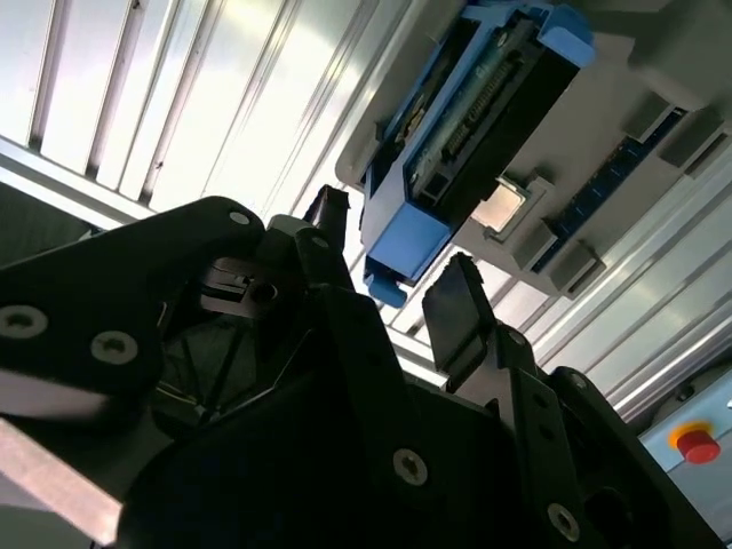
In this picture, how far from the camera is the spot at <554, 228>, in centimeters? ~32.2 centimeters
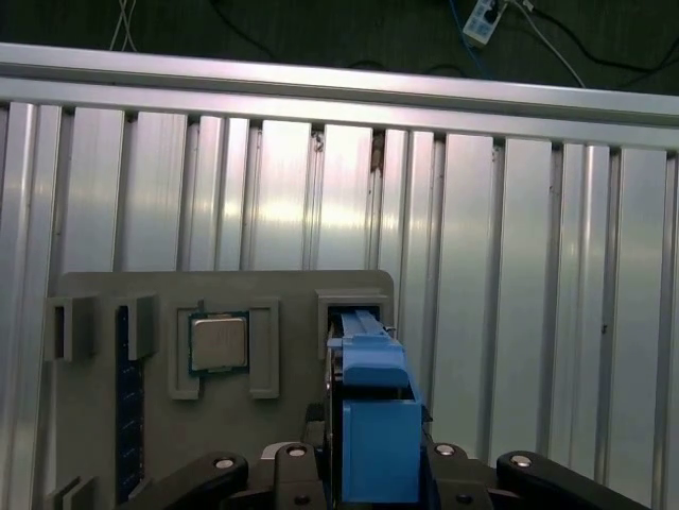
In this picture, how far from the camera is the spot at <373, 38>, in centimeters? ~112.6 centimeters
